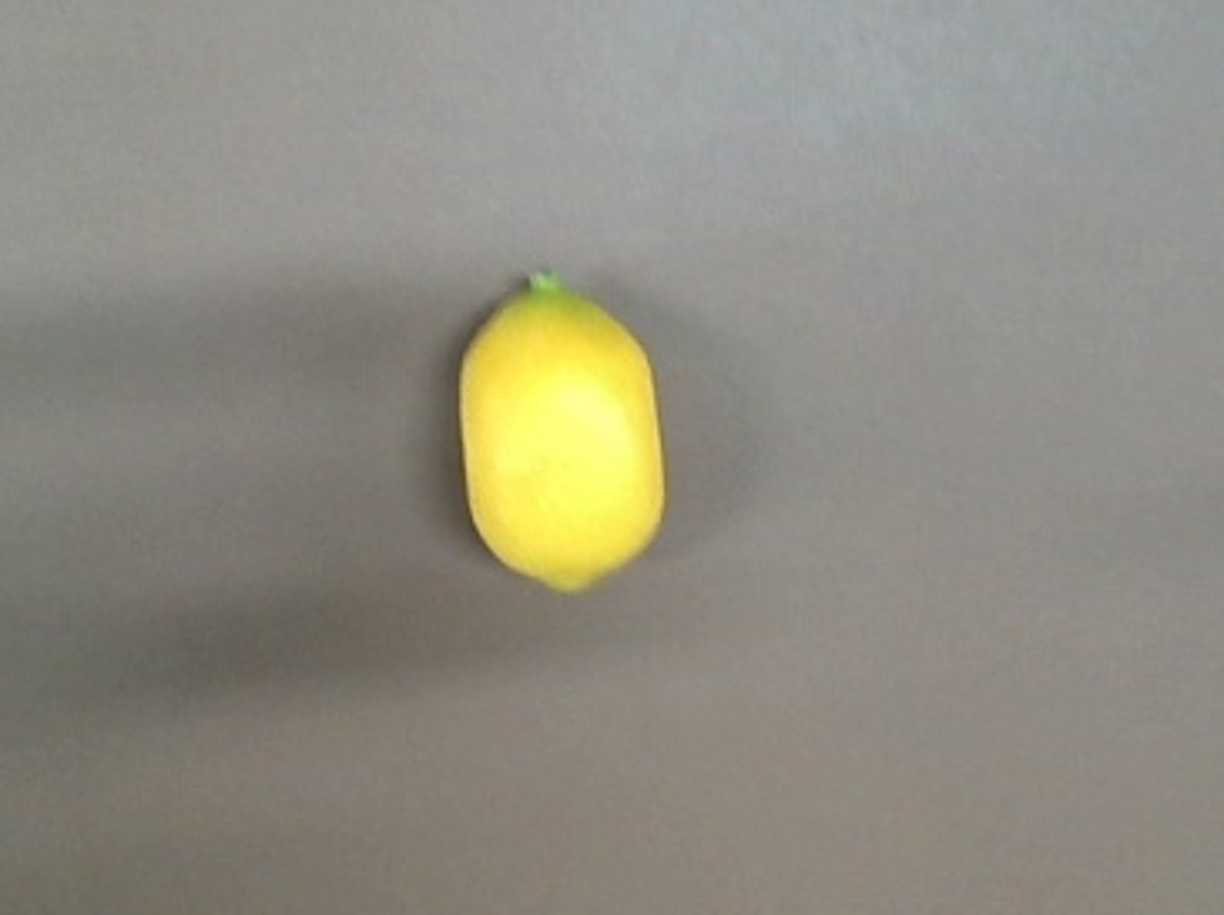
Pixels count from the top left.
the lemon size along longest axis:
9.4 centimeters
gripper opening for the lemon:
5.7 centimeters
the lemon depth estimate:
35.9 centimeters
